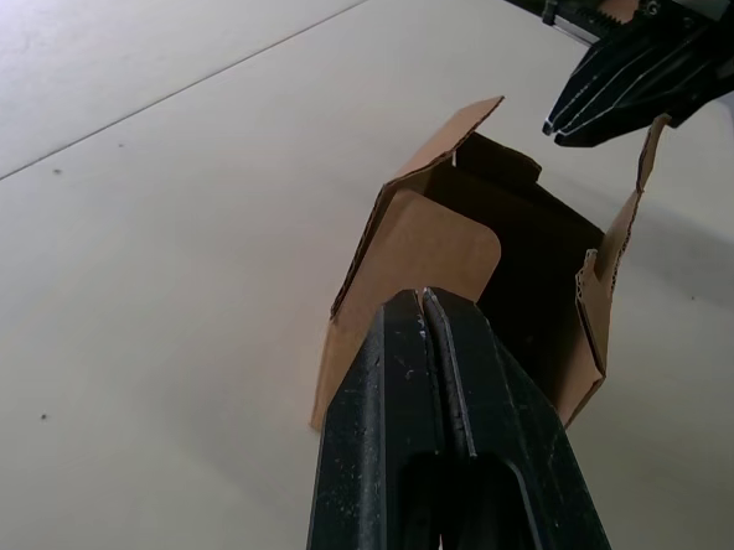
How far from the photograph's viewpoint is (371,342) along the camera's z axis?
75 mm

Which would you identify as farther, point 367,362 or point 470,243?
point 470,243

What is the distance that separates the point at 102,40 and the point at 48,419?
25.3 cm

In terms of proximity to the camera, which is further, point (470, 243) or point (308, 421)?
point (308, 421)

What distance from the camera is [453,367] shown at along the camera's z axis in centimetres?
6.7

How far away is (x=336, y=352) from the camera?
14.3cm

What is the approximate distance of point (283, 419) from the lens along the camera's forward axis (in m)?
0.176

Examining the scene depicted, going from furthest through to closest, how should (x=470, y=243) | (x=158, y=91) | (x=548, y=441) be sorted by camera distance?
(x=158, y=91), (x=470, y=243), (x=548, y=441)

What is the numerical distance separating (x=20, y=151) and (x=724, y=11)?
30.0 cm

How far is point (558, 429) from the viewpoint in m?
0.063

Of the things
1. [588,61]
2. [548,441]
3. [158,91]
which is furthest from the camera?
[158,91]

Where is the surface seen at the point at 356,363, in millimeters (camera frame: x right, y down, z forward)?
(-2, 13, 74)

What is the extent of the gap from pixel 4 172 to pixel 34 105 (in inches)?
2.11

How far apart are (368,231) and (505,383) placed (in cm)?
8.4

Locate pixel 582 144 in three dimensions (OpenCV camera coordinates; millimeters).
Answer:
(72, -44, 161)

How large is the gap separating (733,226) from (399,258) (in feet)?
1.171

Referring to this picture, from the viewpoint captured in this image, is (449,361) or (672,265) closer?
(449,361)

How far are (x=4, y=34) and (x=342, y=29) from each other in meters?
0.231

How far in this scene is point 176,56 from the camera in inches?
12.37

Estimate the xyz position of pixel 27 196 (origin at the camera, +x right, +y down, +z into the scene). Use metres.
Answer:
(-0.152, -0.035, 0.219)

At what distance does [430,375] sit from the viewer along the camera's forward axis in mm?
67

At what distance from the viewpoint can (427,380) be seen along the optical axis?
6.6 cm

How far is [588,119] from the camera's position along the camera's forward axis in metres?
0.159
